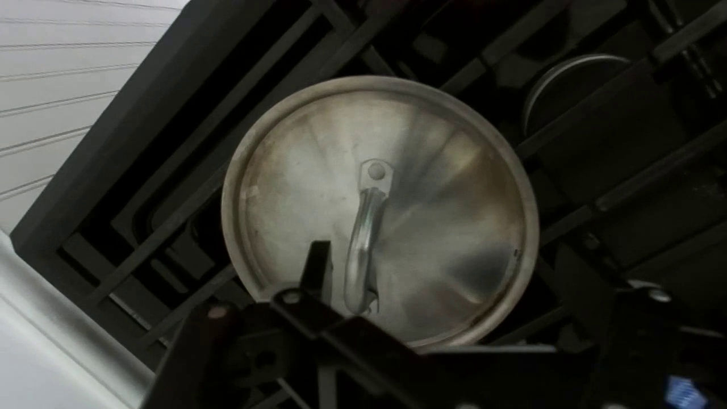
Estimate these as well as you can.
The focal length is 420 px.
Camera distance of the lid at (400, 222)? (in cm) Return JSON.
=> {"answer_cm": 25.1}
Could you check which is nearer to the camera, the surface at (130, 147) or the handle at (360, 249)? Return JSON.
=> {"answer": "handle at (360, 249)"}
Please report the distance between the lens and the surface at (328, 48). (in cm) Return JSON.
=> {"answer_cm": 25.7}
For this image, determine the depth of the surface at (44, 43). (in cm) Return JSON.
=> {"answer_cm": 57.7}
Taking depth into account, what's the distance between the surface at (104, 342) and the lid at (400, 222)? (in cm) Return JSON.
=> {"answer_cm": 34.0}
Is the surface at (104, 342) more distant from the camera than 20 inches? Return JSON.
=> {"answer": false}
